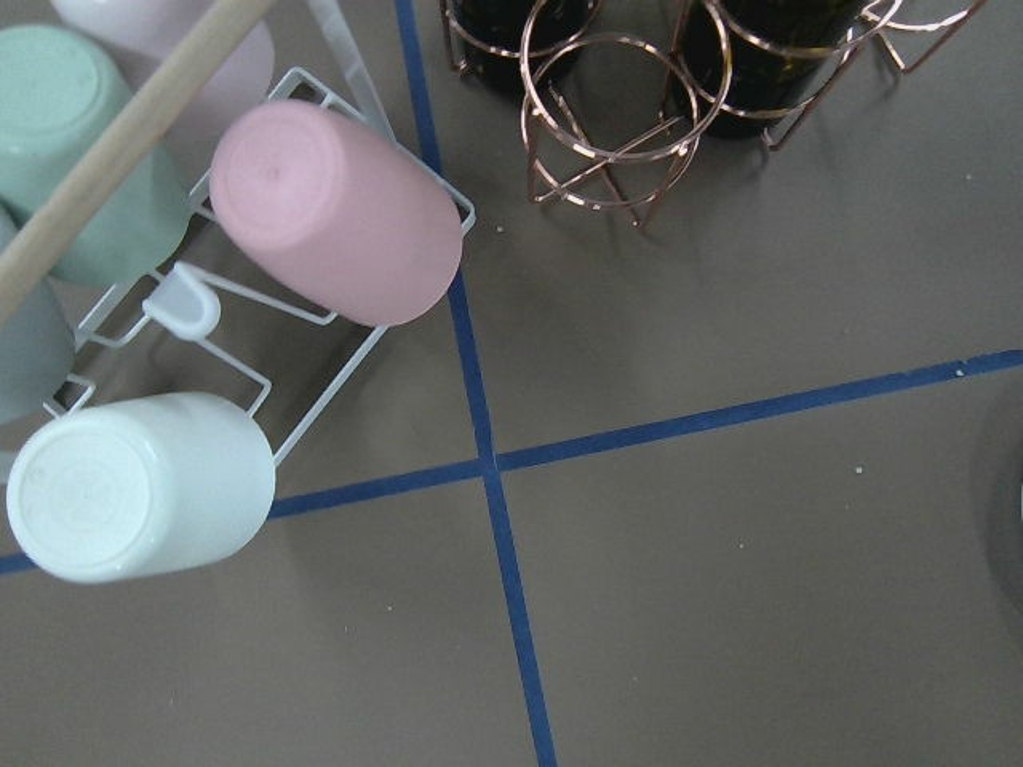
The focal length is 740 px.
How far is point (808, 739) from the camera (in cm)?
39.2
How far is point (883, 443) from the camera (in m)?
0.404
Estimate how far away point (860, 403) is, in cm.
40.6
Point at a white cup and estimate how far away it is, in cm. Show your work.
Position in the image: (133, 488)
Endpoints: (126, 402), (155, 572)
Size in pixels = √((155 − 126)² + (572 − 402)²) = 172 px
Real size ≈ 5.9 cm
Depth = focal length × real size ÷ size in pixels = 740 × 5.9 ÷ 172 = 25.4 cm
